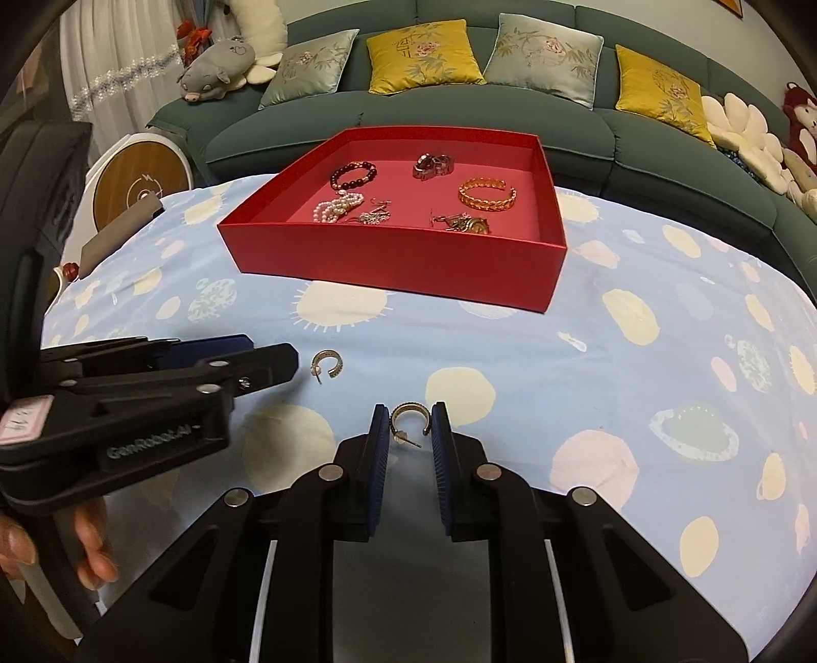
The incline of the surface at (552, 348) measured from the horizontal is 0 deg.
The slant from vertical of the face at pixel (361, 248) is 1 deg.
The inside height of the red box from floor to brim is 48 millimeters.
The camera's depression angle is 51 deg.
